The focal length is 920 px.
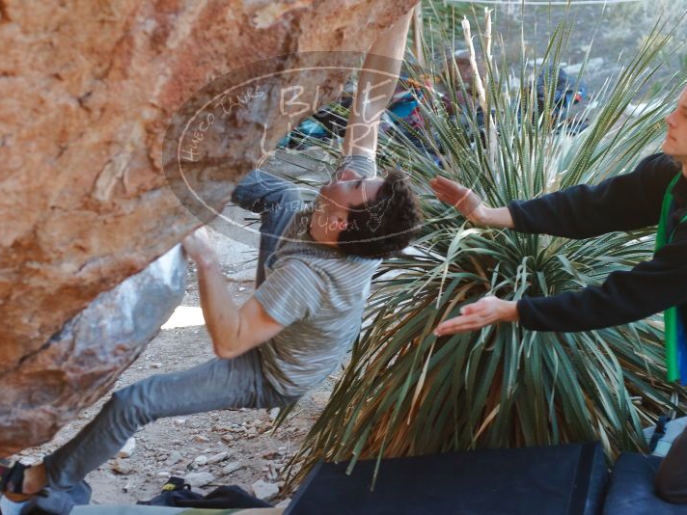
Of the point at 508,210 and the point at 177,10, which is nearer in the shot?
the point at 177,10

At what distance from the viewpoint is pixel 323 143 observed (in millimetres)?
3427

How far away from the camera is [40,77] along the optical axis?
1.64m

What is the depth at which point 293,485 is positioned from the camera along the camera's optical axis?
3465mm

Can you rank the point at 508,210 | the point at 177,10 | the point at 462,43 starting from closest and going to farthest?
the point at 177,10
the point at 508,210
the point at 462,43

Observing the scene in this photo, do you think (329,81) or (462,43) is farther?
(462,43)

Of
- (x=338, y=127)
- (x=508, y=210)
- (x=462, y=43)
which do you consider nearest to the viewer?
(x=508, y=210)

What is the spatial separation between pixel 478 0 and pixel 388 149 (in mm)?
896

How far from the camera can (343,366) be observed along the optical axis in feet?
10.5

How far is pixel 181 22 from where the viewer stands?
174cm

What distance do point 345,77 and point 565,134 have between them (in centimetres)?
163

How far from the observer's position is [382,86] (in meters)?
2.46

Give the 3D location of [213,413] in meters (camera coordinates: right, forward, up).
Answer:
(-0.59, 4.20, -0.71)

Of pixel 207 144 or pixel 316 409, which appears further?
pixel 316 409

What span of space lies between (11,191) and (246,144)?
545 millimetres

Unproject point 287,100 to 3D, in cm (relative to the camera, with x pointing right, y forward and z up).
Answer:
(-13, 206, 35)

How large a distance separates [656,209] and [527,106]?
0.86 m

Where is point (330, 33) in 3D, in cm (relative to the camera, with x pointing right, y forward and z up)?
(-3, 202, 49)

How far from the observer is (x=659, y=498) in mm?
2600

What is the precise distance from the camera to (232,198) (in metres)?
2.50

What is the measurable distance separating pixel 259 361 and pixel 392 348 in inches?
27.0

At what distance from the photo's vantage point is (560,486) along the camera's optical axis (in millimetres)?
2629

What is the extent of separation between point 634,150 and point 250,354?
1652 millimetres
